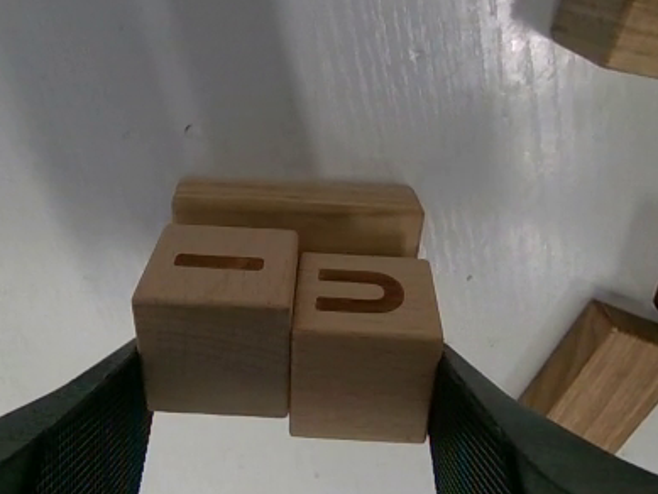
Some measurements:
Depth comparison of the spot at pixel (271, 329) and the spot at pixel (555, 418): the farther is the spot at pixel (555, 418).
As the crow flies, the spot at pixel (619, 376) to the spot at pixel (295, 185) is 4.2 inches.
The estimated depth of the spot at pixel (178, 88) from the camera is 6.0 inches.
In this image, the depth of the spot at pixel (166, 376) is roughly 5.3 inches.
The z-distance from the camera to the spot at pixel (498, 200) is 6.8 inches.
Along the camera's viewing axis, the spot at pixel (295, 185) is 6.5 inches out.
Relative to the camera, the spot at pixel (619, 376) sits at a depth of 7.3 inches.
